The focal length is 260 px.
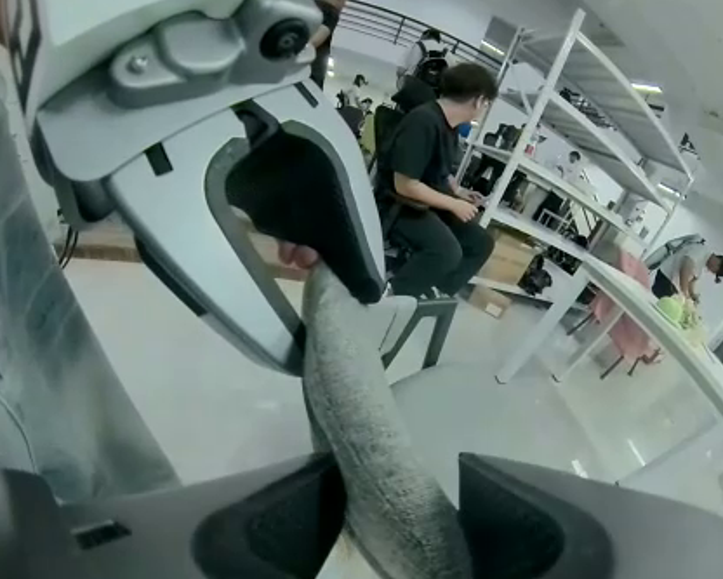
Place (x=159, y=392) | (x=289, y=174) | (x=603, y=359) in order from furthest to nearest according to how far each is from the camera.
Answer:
1. (x=603, y=359)
2. (x=159, y=392)
3. (x=289, y=174)

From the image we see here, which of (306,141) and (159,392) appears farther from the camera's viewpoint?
(159,392)

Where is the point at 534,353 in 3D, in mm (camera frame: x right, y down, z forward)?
(1162, 414, 1495)

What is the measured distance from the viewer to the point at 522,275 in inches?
72.13

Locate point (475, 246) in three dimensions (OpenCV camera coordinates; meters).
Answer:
(0.626, -0.255, 1.377)

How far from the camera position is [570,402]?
117.9cm

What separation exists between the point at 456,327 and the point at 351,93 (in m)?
4.44

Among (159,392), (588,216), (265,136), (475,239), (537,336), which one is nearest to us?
(265,136)

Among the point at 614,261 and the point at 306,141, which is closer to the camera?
the point at 306,141

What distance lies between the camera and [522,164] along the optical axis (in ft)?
4.32

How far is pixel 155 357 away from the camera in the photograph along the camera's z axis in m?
0.93

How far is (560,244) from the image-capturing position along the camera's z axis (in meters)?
1.66

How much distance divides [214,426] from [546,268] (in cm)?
245.1

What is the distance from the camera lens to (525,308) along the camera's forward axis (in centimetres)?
200.5

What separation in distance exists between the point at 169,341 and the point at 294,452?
0.72m

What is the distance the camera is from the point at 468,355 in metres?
1.34

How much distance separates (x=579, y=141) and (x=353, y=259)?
103.65 inches

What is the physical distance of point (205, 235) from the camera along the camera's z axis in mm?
79

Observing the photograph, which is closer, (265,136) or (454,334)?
(265,136)

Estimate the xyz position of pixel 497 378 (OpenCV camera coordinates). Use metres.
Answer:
(0.715, 0.459, 1.206)

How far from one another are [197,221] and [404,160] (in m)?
1.22

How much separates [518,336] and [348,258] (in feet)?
6.22

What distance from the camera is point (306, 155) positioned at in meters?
0.12
